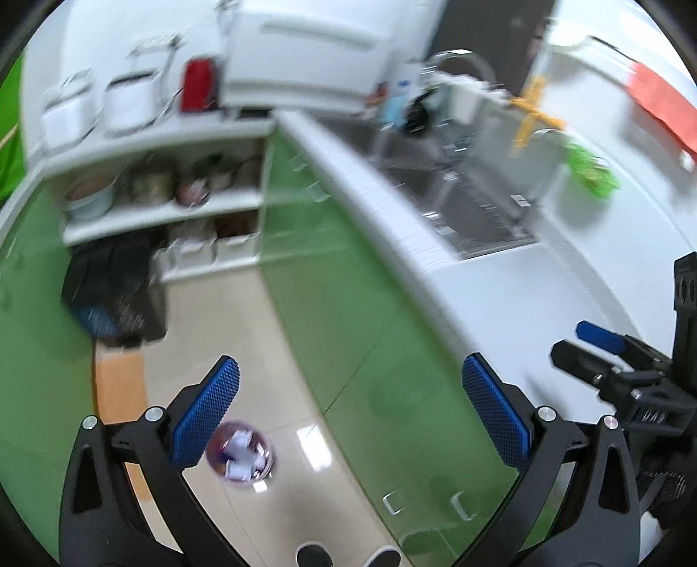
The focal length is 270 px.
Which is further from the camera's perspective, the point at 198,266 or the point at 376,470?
the point at 198,266

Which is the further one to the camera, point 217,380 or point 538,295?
point 538,295

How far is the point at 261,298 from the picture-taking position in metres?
1.243

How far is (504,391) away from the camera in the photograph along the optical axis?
0.254 ft

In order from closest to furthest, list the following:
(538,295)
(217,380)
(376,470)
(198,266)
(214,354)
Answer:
(217,380) → (538,295) → (376,470) → (214,354) → (198,266)

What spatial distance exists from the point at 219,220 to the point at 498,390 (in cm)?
137.8

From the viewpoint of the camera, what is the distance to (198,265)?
3.721 ft

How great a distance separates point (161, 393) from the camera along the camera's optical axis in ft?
2.619

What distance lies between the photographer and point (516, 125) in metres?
0.587

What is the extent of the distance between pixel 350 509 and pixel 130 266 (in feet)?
3.842

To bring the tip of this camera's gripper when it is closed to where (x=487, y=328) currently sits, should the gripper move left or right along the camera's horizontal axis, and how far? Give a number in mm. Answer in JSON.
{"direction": "right", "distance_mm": 178}

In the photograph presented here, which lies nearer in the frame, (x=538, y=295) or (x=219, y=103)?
(x=538, y=295)

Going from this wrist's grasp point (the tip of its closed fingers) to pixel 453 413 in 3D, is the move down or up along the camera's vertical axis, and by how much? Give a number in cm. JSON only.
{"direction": "down", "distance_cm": 15.5}

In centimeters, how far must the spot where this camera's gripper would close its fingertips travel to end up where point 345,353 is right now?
51.8

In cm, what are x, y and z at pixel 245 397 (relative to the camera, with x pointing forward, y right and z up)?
(91.0, -39.7, -44.0)

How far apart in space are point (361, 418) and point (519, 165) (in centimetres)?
84.7

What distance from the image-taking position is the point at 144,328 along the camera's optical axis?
33.05 inches

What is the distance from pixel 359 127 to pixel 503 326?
87.4 centimetres

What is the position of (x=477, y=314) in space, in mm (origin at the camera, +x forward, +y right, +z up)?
(321, 168, -41)

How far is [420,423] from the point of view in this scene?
0.416m

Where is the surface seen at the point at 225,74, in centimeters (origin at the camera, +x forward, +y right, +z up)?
(56.6, -37.5, 63.2)

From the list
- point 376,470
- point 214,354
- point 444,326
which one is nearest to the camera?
point 444,326

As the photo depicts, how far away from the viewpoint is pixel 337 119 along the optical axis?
85.2cm

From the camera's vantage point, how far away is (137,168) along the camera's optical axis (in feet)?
2.577

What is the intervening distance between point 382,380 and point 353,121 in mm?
896

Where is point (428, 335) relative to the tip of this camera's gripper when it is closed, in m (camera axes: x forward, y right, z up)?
(0.230, 0.112, -0.039)

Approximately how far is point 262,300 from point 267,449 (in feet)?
2.375
